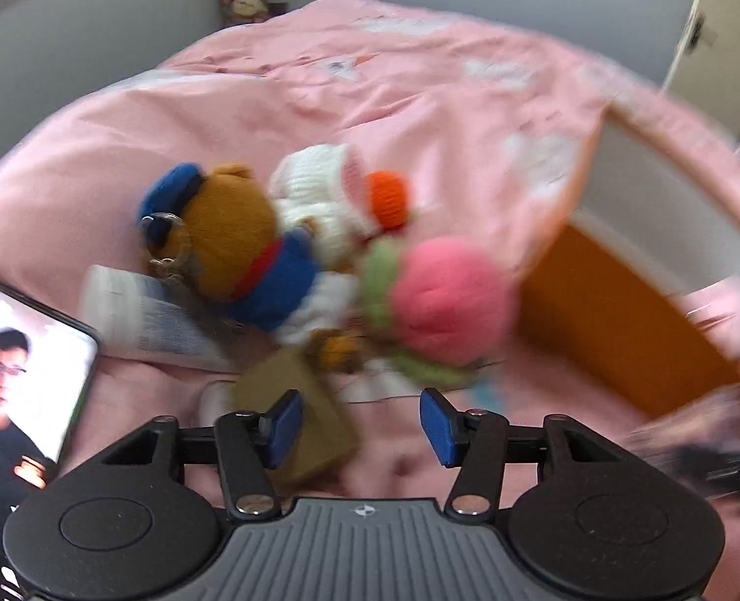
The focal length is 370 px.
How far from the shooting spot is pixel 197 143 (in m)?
0.253

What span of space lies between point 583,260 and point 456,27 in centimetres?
73.2

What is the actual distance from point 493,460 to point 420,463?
5.58 inches

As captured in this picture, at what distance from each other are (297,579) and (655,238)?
0.449 m

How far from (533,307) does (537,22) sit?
2.044m

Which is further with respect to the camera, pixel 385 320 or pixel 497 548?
pixel 385 320

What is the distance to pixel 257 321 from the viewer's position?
7.24 inches

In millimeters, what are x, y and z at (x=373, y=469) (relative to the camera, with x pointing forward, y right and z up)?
(199, 2, -98)

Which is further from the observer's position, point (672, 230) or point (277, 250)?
point (672, 230)

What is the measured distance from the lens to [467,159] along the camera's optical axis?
1.132 feet

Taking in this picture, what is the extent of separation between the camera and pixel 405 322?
20.7cm

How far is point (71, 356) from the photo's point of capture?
11.2 centimetres

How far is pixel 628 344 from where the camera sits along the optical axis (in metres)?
0.193

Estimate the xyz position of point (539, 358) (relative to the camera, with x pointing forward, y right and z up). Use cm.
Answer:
(25.2, 12.7, -4.3)

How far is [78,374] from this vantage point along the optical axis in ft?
0.362

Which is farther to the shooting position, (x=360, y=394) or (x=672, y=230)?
(x=672, y=230)

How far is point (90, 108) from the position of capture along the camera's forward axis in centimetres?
21.1

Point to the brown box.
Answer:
[308,424]
